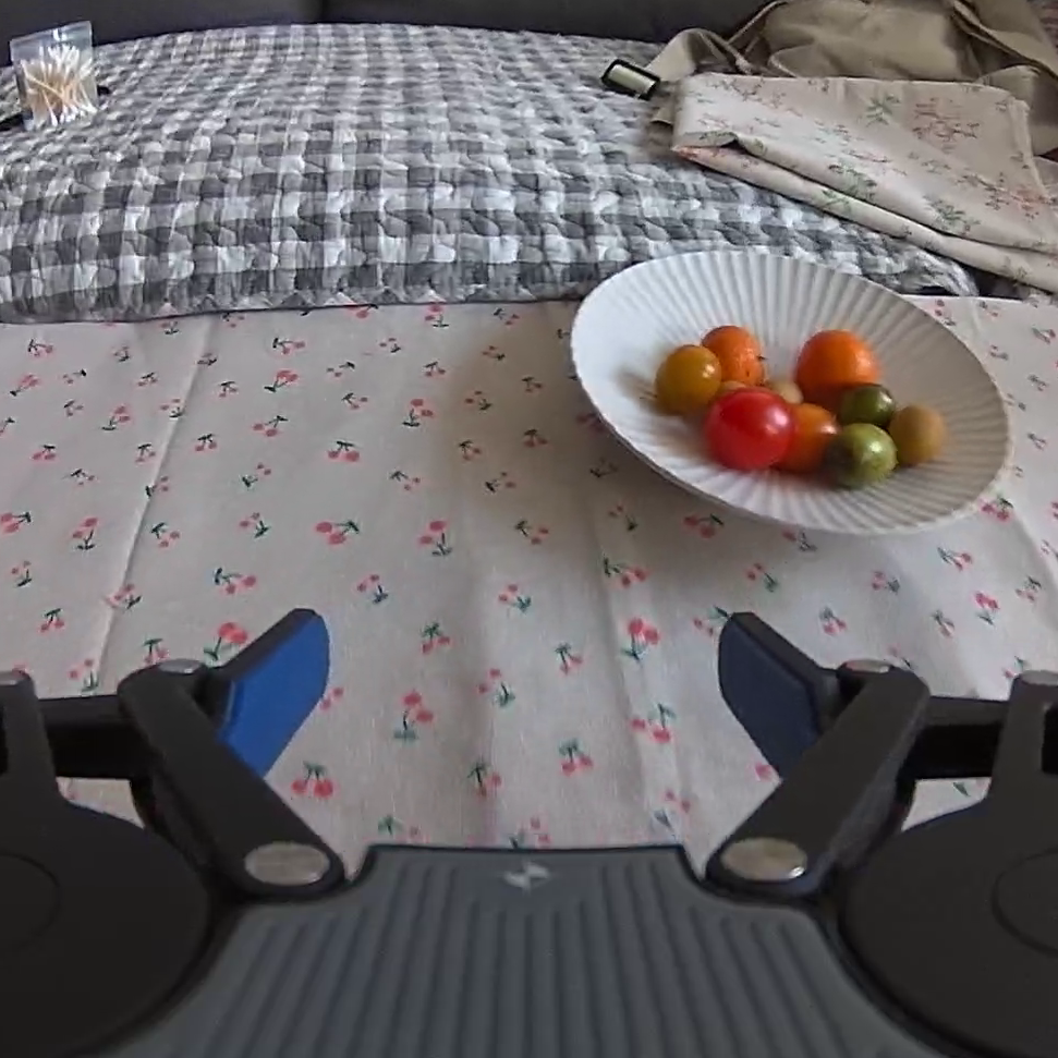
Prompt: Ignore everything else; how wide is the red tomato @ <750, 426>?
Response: 38 mm.

